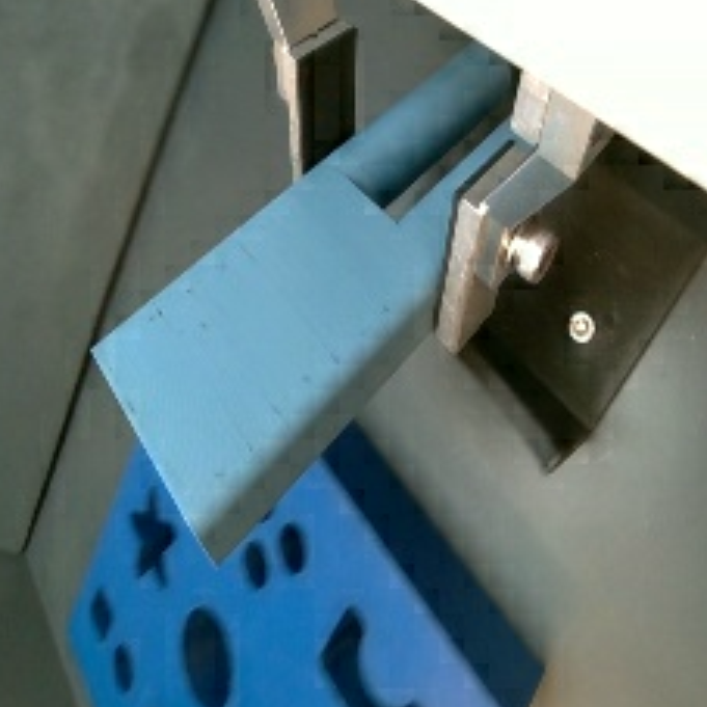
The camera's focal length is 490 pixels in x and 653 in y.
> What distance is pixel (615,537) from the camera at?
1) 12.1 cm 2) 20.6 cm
2
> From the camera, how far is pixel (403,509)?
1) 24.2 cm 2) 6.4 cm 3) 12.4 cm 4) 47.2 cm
1
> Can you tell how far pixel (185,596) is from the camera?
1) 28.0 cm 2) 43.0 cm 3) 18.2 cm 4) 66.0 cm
1
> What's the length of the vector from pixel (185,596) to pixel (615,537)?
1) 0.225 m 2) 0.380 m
1
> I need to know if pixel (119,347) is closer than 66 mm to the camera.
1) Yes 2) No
2
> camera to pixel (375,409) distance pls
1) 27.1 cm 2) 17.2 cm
1
